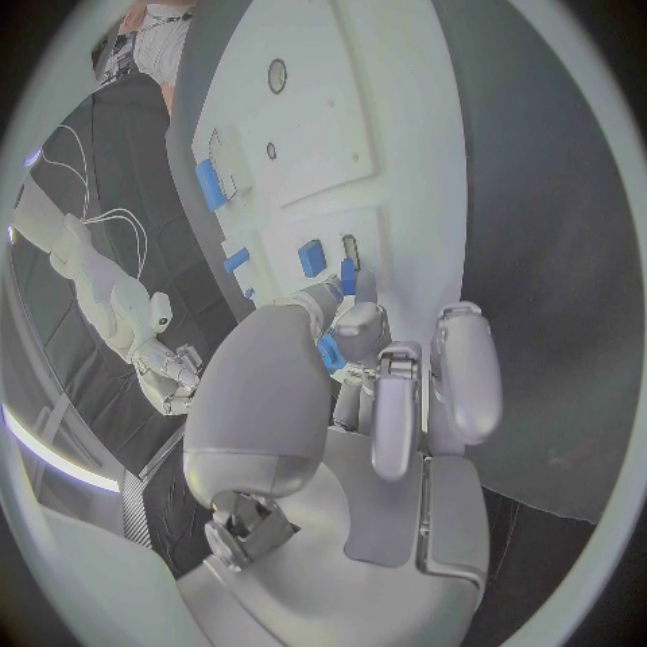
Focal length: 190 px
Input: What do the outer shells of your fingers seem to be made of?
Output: Smooth grey plastic or metal
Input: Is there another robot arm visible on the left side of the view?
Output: Yes, there is.
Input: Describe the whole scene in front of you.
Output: Your grey robotic hand reaches over a pale work surface with a board that has holes in it and several blue pieces around it. Another robot arm with a jointed hand is on the left against a dark background. Part of a person in light clothing can be seen at the top left.
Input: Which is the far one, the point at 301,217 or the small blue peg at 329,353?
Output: The small blue peg at 329,353.
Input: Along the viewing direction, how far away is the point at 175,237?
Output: 76.5 centimeters.
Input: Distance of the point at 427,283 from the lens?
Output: 10.9 centimeters.
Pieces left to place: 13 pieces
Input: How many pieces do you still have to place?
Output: I still have 13 pieces left to place.
